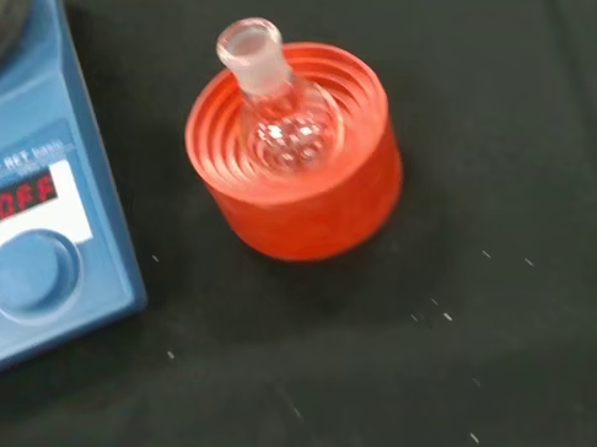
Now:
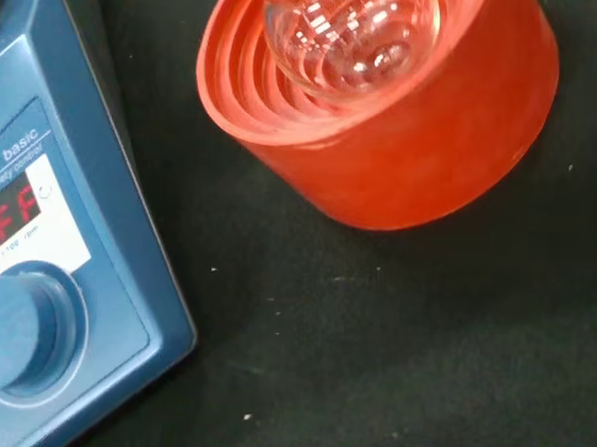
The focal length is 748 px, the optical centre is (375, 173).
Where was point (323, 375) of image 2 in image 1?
[226, 337]
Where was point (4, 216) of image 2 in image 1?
[26, 194]
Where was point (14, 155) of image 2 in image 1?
[41, 153]
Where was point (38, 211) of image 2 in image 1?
[55, 196]
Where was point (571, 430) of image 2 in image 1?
[365, 386]
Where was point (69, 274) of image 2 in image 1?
[74, 243]
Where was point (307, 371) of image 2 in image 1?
[215, 334]
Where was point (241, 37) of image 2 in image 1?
[218, 116]
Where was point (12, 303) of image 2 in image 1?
[37, 256]
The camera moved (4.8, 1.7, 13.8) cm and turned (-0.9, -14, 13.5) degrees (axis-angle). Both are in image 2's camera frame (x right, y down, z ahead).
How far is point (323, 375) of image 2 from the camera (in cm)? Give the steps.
Same point in image 1: (226, 337)
Lens distortion: small
Corrected for the turn = (226, 337) rotated by (0.9, 14, -13.5) degrees = (449, 331)
Shift in x = 449 − 323 = 126 px
Pixels from centre = 449 − 375 = 74 px
Depth = (focal length × move right − pixels from centre × move ahead) ÷ shift = (748 × 4.8 − 74 × 13.8) ÷ 126 = (3590.4 − 1021.2) ÷ 126 = 2569.2 ÷ 126 = 20.4 cm
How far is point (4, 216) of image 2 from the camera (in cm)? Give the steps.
Same point in image 1: (26, 194)
Lens distortion: small
Corrected for the turn = (26, 194) rotated by (0.9, 14, -13.5) degrees = (240, 235)
Shift in x = 240 − 4 = 236 px
Pixels from centre = 240 − 375 = -135 px
Depth = (focal length × move right − pixels from centre × move ahead) ÷ shift = (748 × 4.8 − (-135) × 13.8) ÷ 236 = (3590.4 − (-1863)) ÷ 236 = 5453.4 ÷ 236 = 23.1 cm
